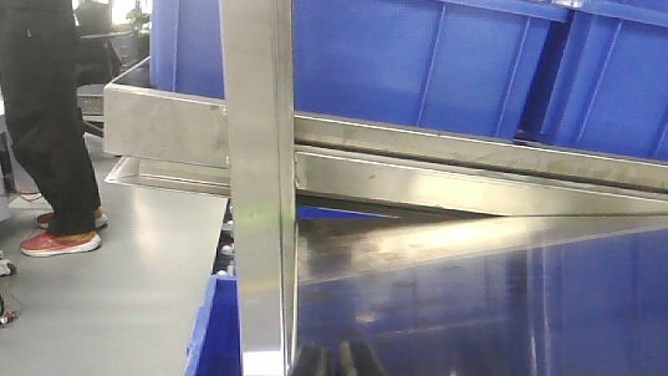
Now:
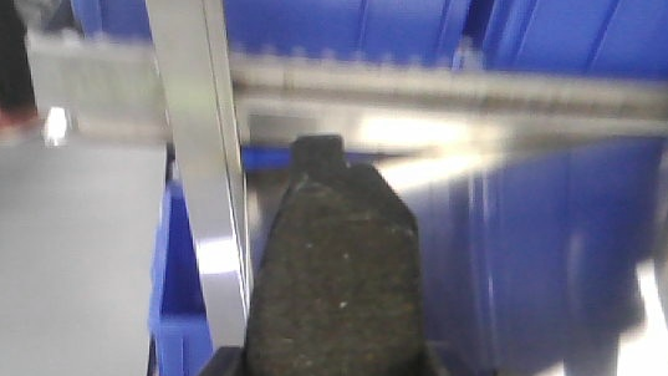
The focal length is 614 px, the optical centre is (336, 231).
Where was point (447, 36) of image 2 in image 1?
[503, 125]
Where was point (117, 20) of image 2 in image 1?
[191, 82]
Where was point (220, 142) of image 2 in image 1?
[276, 188]
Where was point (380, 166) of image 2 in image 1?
[436, 227]
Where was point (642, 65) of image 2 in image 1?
out of view
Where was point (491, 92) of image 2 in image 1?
[554, 164]
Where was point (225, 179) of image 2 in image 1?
[277, 229]
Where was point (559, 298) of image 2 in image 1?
[642, 346]
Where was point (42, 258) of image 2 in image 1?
[77, 360]
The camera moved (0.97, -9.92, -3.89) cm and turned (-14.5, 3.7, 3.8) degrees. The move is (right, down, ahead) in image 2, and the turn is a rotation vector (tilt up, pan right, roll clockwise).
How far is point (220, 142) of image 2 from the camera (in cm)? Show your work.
Match in image 1: (276, 188)
Lens distortion: small
Corrected for the turn = (276, 188) rotated by (14.5, -3.7, -3.8) degrees = (223, 30)
Shift in y = 30 − 142 = -112 px
Pixels from centre = 30 − 231 = -201 px
Depth = (focal length × move down − pixels from centre × move ahead) / shift = (614 × (-9.92) − (-201) × (-3.89)) / (-112) = (-6090.88 − 781.89) / (-112) = -6872.77 / (-112) = 61.4 cm
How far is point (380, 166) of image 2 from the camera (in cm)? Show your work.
Match in image 1: (436, 227)
Lens distortion: small
Corrected for the turn = (436, 227) rotated by (14.5, -3.7, -3.8) degrees = (393, 63)
Shift in y = 63 − 166 = -103 px
Pixels from centre = 63 − 231 = -168 px
Depth = (focal length × move down − pixels from centre × move ahead) / shift = (614 × (-9.92) − (-168) × (-3.89)) / (-103) = (-6090.88 − 653.52) / (-103) = -6744.4 / (-103) = 65.5 cm
